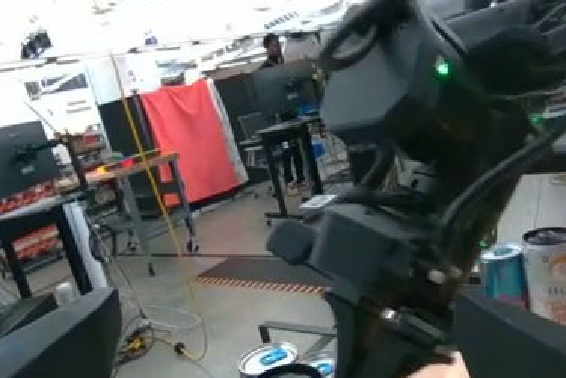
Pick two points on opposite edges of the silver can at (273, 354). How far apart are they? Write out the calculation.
Physical size ~ 5.5 cm
Edge pixels: (238, 372), (294, 345)
Apparent size = sqrt((294 - 238)**2 + (372 - 345)**2) = 62 px
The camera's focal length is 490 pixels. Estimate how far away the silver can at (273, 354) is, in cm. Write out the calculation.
Distance = focal length * physical size / apparent size = 490 * 5.5 / 62 = 43.5 cm
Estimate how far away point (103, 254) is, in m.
3.530
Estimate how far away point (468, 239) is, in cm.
26.3
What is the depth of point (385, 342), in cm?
27.7
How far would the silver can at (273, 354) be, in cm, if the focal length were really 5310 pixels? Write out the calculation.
Distance = focal length * physical size / apparent size = 5310 * 5.5 / 62 = 471.0 cm
